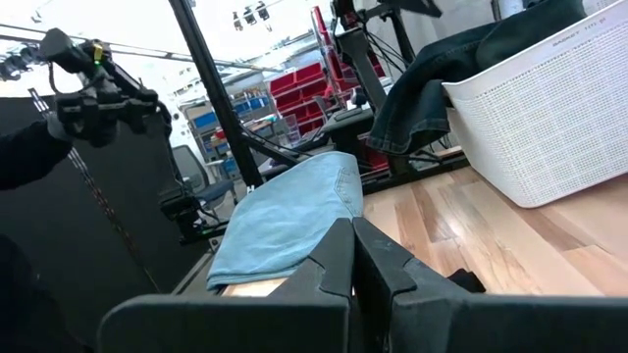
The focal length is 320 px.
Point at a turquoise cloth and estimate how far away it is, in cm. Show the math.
Location: (285, 216)
Edges: (207, 285), (356, 162)
Span in the image = sqrt((356 - 207)^2 + (285 - 162)^2) = 193 px
True span: about 39.6 cm
Distance from the camera = focal length * true span / span in the image = 320 * 39.6 / 193 = 65.7 cm
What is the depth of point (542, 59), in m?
0.398
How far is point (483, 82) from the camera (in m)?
0.414
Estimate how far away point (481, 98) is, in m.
0.425
